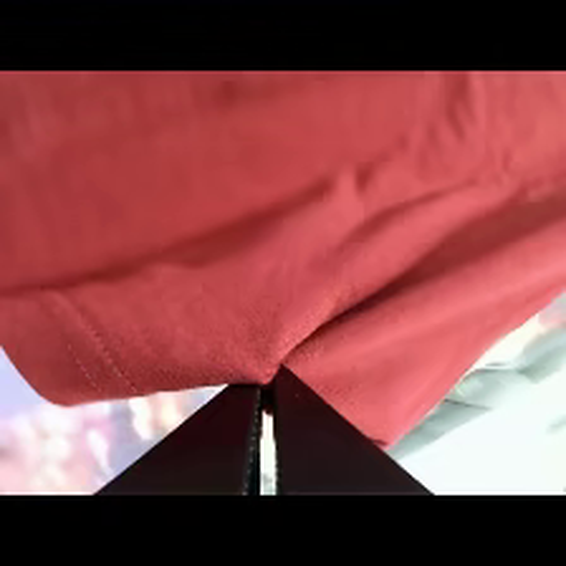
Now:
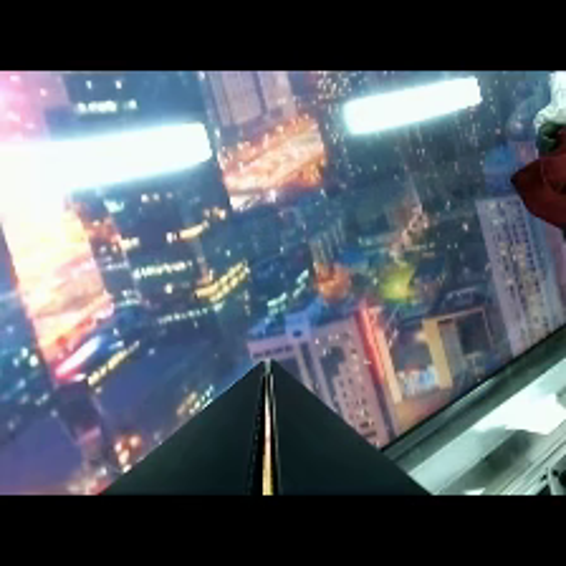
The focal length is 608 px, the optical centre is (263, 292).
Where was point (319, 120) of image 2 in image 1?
out of view
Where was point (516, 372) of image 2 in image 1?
out of view
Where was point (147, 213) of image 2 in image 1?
out of view
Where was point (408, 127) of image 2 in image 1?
out of view
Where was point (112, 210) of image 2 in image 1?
out of view
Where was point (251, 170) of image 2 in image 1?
out of view
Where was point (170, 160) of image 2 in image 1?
out of view
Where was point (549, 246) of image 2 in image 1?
out of view
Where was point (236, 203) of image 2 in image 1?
out of view
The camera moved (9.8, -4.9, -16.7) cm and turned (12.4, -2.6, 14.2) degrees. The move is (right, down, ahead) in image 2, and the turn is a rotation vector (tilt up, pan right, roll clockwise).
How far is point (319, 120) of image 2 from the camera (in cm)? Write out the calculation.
In image 1: out of view, so can't triangulate
Depth ≈ 58.1 cm
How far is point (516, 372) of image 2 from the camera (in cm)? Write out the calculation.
In image 1: out of view, so can't triangulate
Depth ≈ 77.1 cm
